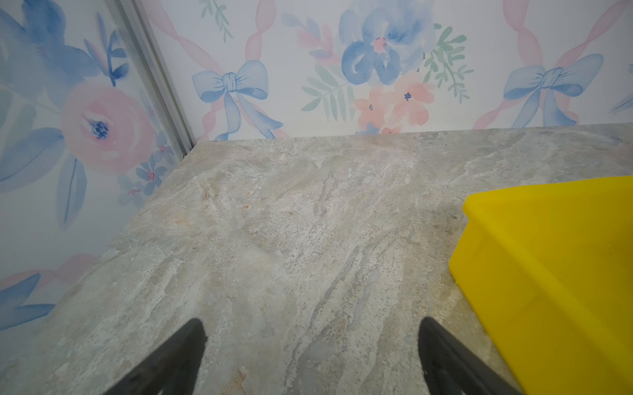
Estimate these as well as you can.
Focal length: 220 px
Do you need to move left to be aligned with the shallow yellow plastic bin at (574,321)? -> No.
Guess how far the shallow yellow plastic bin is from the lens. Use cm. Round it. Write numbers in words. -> Eleven centimetres.
